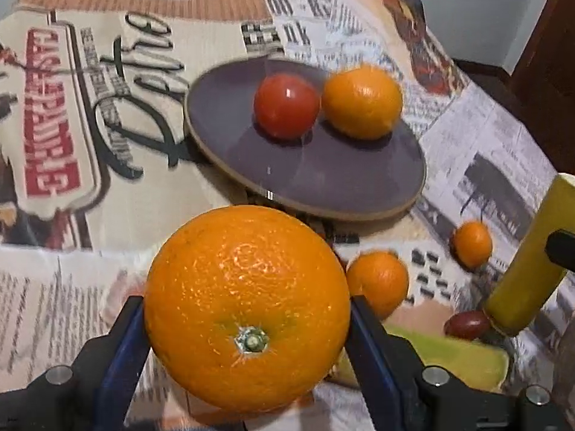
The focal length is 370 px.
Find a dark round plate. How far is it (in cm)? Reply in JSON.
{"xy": [330, 175], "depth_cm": 26.4}
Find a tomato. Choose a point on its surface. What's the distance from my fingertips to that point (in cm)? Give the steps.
Where the fingertips would meet: pixel (249, 303), depth ≈ 13.1 cm
Tomato: pixel (286, 102), depth ≈ 25.3 cm
Forward = object depth − fingertip depth = 25.3 − 13.1 = 12.2 cm
Right of the fingertips ≈ 2.6 cm
Down from the fingertips ≈ -10.8 cm
Total distance = √(forward² + right² + down²) = √(12.2² + 2.6² + (-10.8)²) = 16.5 cm
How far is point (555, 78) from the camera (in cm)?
143.1
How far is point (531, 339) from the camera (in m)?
0.207
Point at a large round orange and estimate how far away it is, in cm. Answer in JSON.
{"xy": [246, 293], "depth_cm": 9.0}
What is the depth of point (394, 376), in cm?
7.5
